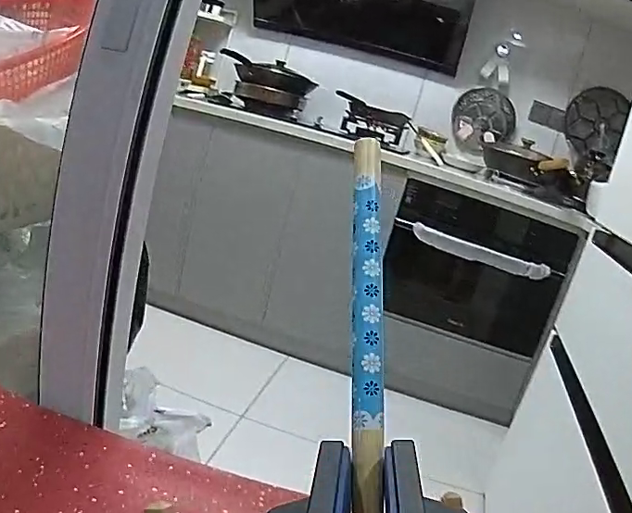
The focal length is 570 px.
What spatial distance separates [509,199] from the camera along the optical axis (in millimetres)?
1707

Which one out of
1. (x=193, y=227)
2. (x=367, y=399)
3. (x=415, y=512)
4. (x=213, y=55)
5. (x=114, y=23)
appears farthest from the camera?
(x=213, y=55)

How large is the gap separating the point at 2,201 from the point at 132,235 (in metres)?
0.249

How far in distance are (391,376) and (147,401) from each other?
4.099 feet

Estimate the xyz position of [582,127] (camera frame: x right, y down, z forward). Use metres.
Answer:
(1.043, -0.535, 2.060)

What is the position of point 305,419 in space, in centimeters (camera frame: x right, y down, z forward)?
(-3.5, 47.9, 164.4)

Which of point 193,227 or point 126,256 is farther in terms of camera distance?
point 193,227

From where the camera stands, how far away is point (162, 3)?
40.6cm

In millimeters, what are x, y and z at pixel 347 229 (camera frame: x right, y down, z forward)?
(100, -89, 1863)

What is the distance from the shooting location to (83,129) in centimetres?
44.0

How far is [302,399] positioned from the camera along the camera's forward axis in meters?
1.745

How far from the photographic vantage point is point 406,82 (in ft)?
7.211

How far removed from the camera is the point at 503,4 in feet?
6.692

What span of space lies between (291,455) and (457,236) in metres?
0.848

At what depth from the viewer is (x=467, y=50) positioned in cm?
211.7

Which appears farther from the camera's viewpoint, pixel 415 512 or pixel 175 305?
pixel 175 305

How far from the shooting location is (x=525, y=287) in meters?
1.751

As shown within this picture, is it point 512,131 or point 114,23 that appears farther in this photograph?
point 512,131

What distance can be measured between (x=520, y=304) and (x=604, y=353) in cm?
86.9

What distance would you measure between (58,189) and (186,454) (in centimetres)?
77.2

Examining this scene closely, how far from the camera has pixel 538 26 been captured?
2.030 m

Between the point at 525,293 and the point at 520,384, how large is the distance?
1.070 ft

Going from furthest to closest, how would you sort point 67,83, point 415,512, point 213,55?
1. point 213,55
2. point 67,83
3. point 415,512
